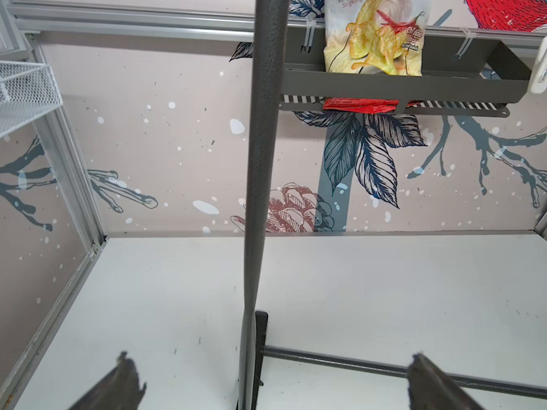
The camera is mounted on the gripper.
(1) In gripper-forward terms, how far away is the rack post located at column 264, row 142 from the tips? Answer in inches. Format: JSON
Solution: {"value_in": 3.5}
